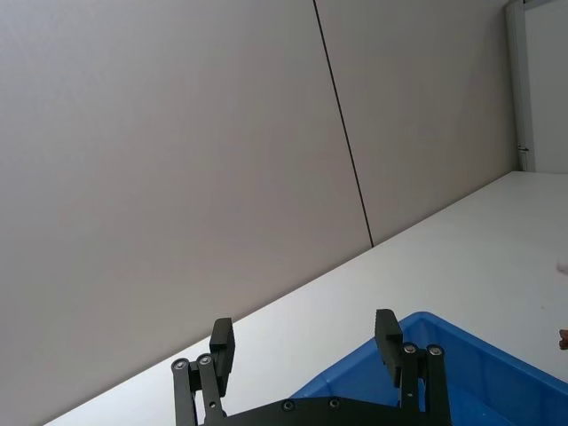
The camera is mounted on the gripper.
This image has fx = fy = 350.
Question: ok so the spot at x=19, y=174 and the spot at x=232, y=160, which one is further away from the camera in this shot
Answer: the spot at x=232, y=160

Question: Check whether the spot at x=162, y=168 lies at a greater depth than the spot at x=493, y=59. Yes or no?
Answer: no

Question: Give me the depth of the spot at x=126, y=366.
Answer: 18.7 inches

Question: Camera-to-spot at x=182, y=157 range?
Answer: 18.6 inches

Question: What's the camera's distance to the spot at x=209, y=30?
Answer: 18.4 inches

